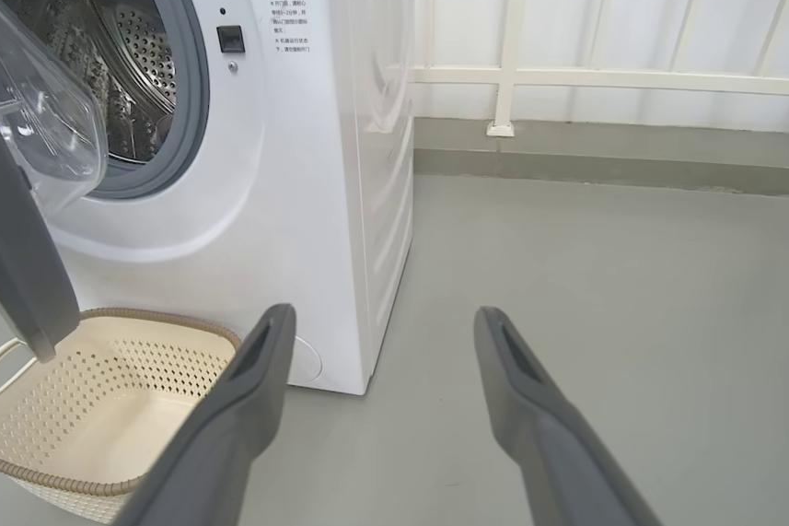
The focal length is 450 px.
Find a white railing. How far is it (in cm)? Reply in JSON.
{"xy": [504, 75], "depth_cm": 112.0}
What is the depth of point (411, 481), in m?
0.50
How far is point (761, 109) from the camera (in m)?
1.10
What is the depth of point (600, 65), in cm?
109.4
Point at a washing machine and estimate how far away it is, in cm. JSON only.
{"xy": [209, 40], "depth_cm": 38.3}
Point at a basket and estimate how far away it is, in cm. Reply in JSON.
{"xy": [74, 426], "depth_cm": 58.9}
